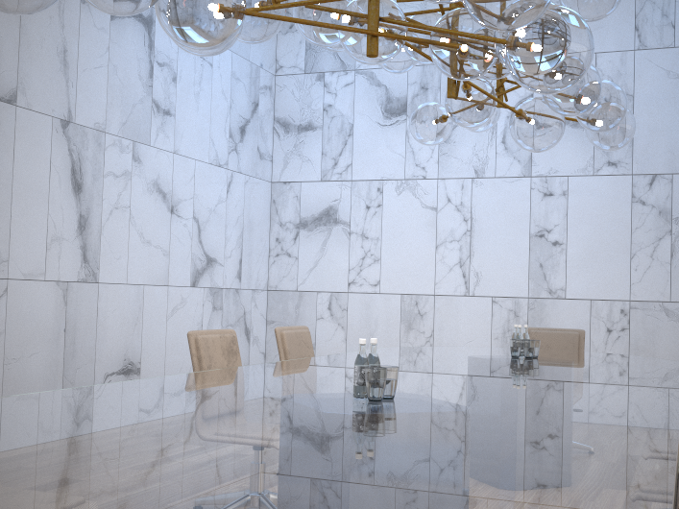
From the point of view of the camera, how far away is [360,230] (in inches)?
372

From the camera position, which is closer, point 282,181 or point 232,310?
point 232,310

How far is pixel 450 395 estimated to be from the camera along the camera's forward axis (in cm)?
324

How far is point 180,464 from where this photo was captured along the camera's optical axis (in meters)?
1.79

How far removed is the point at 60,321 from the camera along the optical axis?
263 inches

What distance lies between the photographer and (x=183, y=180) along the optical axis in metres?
8.23

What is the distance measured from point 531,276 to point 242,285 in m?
3.09

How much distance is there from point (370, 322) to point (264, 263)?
1.42 m

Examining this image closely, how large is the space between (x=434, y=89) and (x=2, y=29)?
4618 millimetres

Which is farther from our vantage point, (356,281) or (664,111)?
(356,281)

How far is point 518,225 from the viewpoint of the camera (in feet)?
28.8

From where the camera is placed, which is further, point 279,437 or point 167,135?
point 167,135

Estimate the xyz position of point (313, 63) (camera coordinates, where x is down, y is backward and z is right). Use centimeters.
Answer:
(-218, -979, -29)

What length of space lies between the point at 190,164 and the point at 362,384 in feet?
18.6

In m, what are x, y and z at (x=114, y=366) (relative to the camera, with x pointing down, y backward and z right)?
(0.95, -7.29, -1.91)

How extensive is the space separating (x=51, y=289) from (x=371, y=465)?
526 cm

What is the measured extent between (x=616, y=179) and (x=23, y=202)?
5.50m

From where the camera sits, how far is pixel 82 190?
6.88 m

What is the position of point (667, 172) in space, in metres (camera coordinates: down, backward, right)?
(-0.80, -8.23, 3.21)

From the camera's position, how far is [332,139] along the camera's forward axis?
9.64m

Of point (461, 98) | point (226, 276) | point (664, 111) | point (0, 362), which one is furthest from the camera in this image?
point (226, 276)

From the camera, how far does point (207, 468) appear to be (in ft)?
5.77

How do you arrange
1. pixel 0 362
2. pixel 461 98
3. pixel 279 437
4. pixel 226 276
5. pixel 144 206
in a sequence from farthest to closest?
pixel 226 276
pixel 144 206
pixel 0 362
pixel 461 98
pixel 279 437
